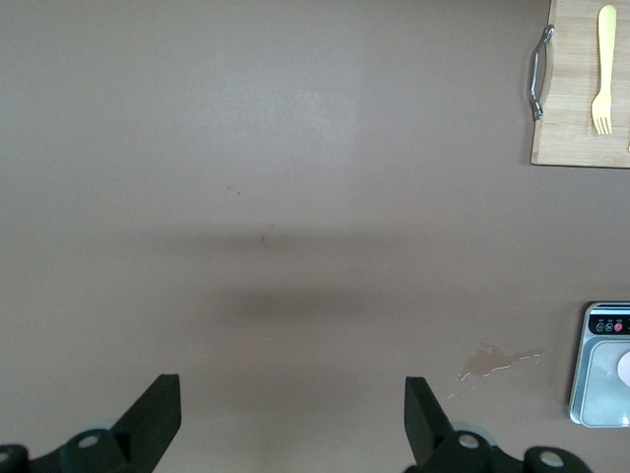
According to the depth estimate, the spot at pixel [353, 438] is 60.3cm from the camera.
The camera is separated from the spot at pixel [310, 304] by 55.6cm.
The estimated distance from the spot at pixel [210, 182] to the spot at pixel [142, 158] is 9.3cm.
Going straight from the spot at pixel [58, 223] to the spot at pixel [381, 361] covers 49.8cm.
